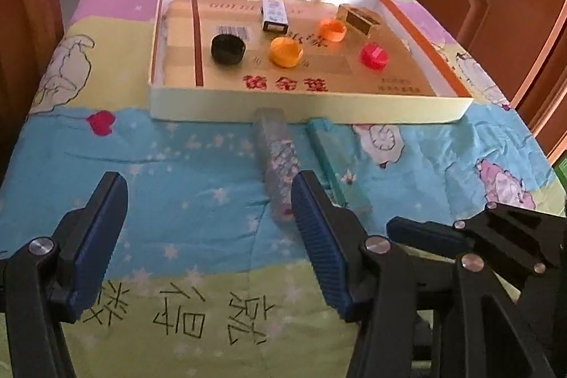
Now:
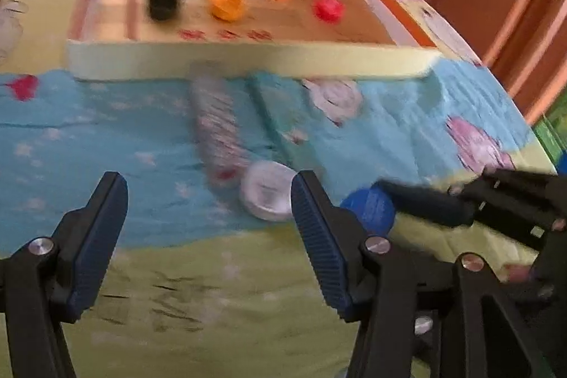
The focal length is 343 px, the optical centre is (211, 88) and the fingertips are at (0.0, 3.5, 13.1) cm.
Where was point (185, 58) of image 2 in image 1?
[251, 103]
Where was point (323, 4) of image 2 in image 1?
[369, 51]
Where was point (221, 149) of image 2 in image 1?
[286, 188]
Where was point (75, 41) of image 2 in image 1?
[152, 84]
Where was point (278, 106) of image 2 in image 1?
[332, 150]
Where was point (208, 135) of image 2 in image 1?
[274, 176]
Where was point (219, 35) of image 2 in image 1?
[279, 81]
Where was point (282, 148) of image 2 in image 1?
[336, 188]
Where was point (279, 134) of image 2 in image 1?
[333, 175]
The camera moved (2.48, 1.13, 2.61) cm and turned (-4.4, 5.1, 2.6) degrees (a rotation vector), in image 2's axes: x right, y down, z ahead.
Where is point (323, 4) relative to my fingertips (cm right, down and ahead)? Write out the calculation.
Match in image 1: (369, 51)
Lens distortion: too large to triangulate
Estimated depth ~ 30.1 cm
Right of the camera ~ 10.4 cm
Down from the camera ~ -7.9 cm
From the fingertips = (right, down, depth) - fingertips = (10.4, -7.9, 30.1) - (0.0, 3.5, 13.1) = (10.4, -11.4, 17.0) cm
Between the fingers? no
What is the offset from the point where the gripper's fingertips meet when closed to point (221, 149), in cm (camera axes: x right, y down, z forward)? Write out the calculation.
Match in image 1: (286, 188)
Lens distortion: too large to triangulate
Estimated depth ~ 17.3 cm
Right of the camera = (x - centre x) * depth / focal length = (221 - 211) * 17.3 / 343 = 0.5 cm
Down from the camera = (y - centre y) * depth / focal length = (149 - 88) * 17.3 / 343 = 3.1 cm
From the fingertips = (right, down, depth) - fingertips = (0.5, 3.1, 17.3) - (0.0, 3.5, 13.1) = (0.5, -0.4, 4.2) cm
Between the fingers? no
